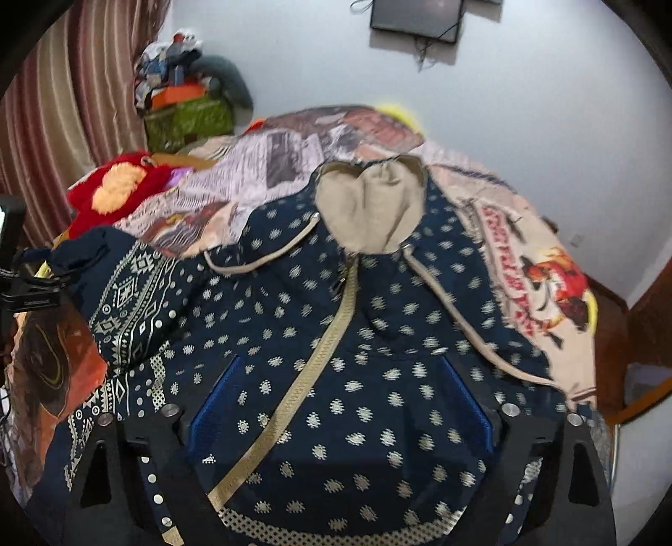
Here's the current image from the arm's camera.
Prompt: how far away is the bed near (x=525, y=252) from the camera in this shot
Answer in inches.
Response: 12.2 inches

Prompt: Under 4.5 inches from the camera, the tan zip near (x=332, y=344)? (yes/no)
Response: No

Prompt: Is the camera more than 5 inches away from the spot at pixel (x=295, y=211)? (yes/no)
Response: Yes

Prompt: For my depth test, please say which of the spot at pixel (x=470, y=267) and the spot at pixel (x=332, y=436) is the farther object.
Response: The spot at pixel (x=470, y=267)

